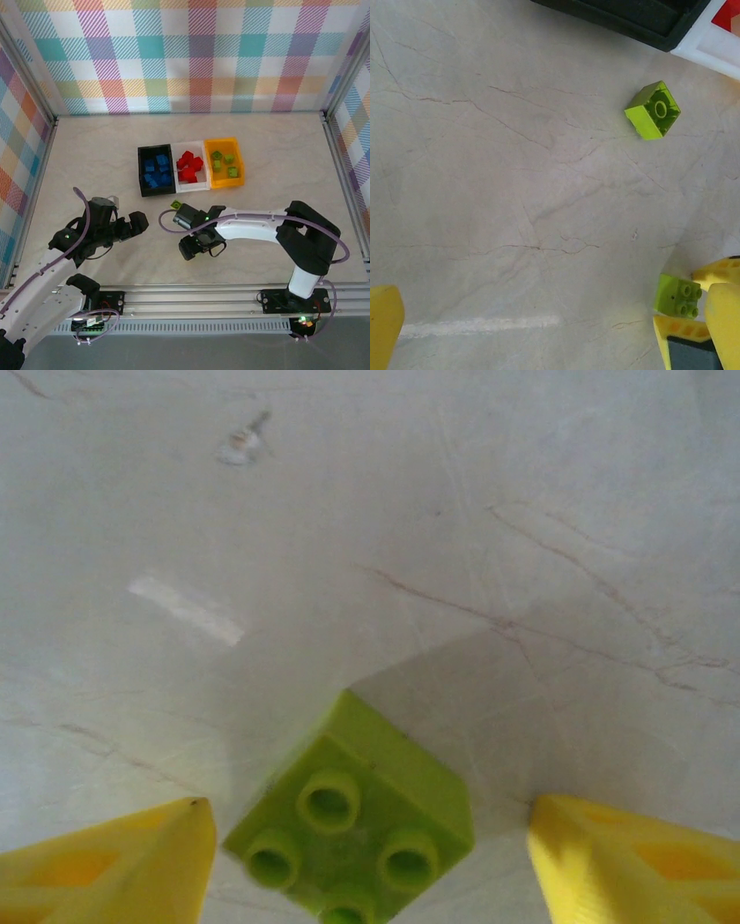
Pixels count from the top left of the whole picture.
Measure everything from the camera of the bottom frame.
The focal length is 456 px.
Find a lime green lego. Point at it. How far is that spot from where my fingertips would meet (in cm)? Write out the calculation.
Where the fingertips would meet: pixel (371, 819), depth ≈ 9.3 cm
Lime green lego: pixel (353, 832), depth ≈ 7.4 cm
Ahead = object depth - fingertip depth = 7.4 - 9.3 = -1.9 cm
Right of the fingertips ≈ -0.3 cm
Down from the fingertips ≈ -0.5 cm
Straight-line distance = √(ahead² + right² + down²) = √((-1.9)² + (-0.3)² + (-0.5)²) = 2.0 cm
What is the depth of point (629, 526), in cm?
7.4
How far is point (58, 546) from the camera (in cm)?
8.7
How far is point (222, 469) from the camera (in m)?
0.079
